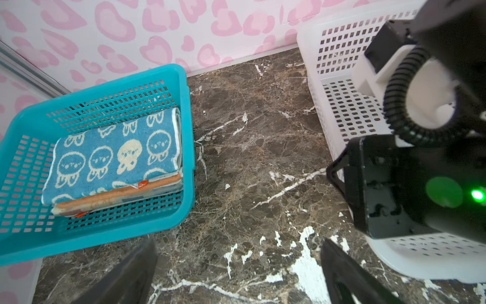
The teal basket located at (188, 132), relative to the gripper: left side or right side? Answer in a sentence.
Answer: For alignment with the teal basket located at (188, 132), the direction of travel is left.
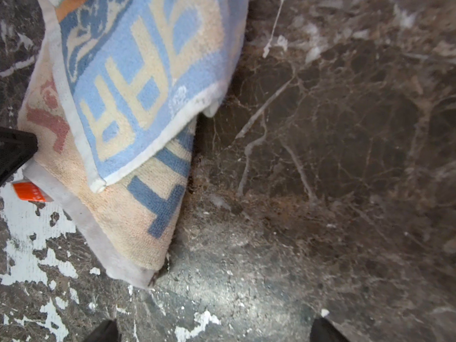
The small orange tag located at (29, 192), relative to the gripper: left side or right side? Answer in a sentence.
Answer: For alignment with the small orange tag located at (29, 192), the direction of travel is left.
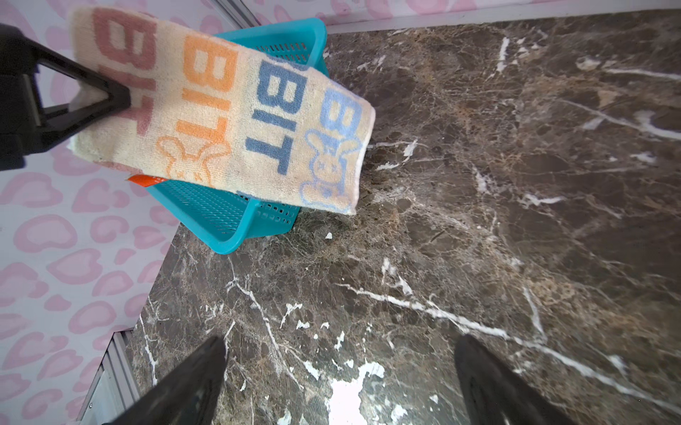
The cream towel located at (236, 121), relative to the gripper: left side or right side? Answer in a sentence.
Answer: For alignment with the cream towel located at (236, 121), the direction of travel is left.
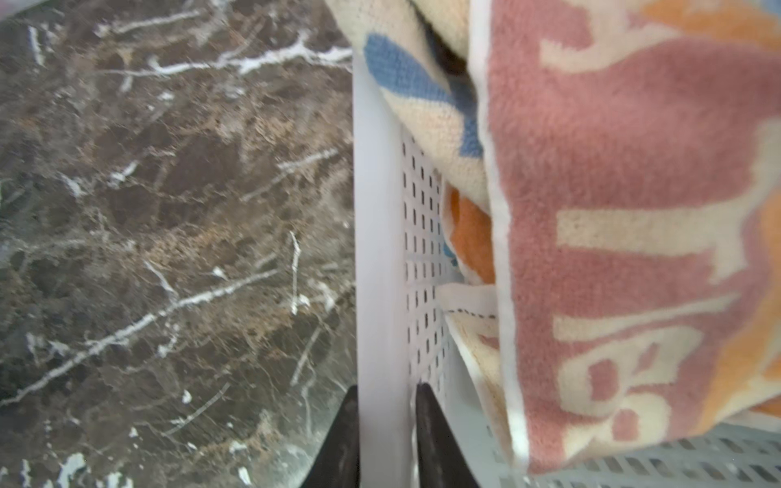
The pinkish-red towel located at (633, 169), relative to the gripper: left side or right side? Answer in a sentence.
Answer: For alignment with the pinkish-red towel located at (633, 169), the direction of travel is right.
